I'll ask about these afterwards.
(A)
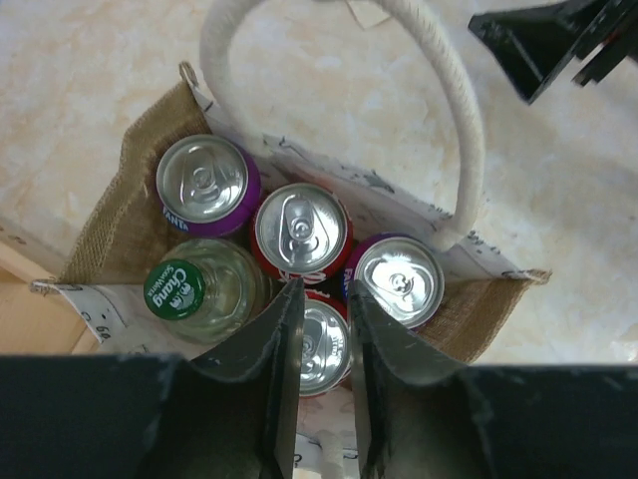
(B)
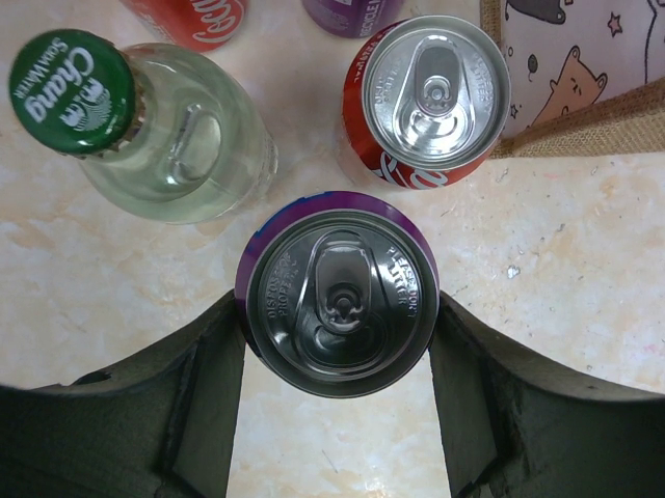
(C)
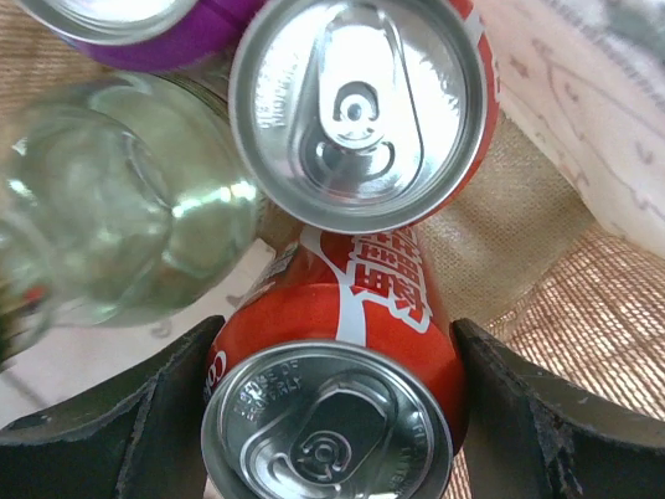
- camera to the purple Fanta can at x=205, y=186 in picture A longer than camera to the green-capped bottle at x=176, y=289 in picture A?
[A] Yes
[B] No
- [A] Yes
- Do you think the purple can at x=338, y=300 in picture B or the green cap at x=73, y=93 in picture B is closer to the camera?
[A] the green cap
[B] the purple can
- [A] the green cap
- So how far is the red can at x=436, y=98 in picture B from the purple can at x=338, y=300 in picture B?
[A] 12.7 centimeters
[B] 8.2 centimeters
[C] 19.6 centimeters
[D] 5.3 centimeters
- [B] 8.2 centimeters
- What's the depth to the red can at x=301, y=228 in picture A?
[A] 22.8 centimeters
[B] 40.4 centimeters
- [A] 22.8 centimeters
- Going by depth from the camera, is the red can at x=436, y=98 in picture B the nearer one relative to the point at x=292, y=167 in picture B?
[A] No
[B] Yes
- [B] Yes
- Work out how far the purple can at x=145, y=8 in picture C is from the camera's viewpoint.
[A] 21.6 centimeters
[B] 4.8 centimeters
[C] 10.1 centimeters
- [C] 10.1 centimeters
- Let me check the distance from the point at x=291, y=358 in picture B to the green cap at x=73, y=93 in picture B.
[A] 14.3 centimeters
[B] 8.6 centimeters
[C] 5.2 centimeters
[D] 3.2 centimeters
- [B] 8.6 centimeters
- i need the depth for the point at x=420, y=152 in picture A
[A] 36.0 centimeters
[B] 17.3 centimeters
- [A] 36.0 centimeters
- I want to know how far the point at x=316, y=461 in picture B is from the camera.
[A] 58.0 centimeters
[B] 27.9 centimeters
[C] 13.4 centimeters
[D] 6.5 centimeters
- [B] 27.9 centimeters
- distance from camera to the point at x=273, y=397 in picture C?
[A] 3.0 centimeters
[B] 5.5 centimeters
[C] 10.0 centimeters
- [C] 10.0 centimeters
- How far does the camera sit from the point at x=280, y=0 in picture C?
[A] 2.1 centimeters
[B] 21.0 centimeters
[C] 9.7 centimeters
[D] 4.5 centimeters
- [C] 9.7 centimeters
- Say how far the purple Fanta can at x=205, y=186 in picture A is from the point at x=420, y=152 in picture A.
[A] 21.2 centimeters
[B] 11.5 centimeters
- [A] 21.2 centimeters
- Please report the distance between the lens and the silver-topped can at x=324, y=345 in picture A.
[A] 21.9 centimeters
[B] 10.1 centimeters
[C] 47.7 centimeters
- [A] 21.9 centimeters
